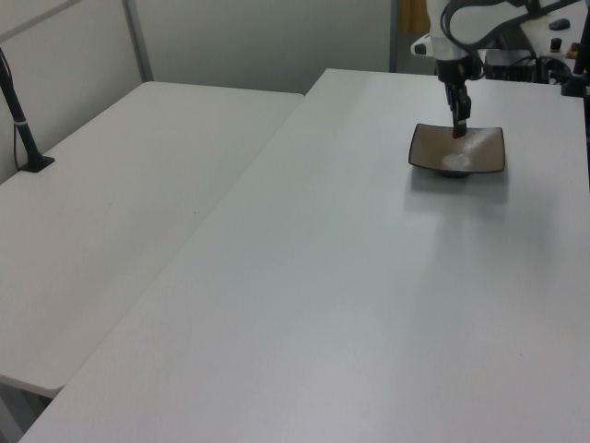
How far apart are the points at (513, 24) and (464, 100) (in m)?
0.235
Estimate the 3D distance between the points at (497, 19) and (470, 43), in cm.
6.2
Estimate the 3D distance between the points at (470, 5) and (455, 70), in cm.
20.0
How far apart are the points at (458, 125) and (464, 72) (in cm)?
13.2
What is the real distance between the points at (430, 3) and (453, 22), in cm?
12.4
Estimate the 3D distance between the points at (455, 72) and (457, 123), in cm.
12.8
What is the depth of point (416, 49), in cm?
120.6
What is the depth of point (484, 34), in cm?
99.4
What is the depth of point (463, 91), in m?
1.197
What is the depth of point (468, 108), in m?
1.197
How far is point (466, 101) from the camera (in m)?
1.182
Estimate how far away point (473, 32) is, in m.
0.997
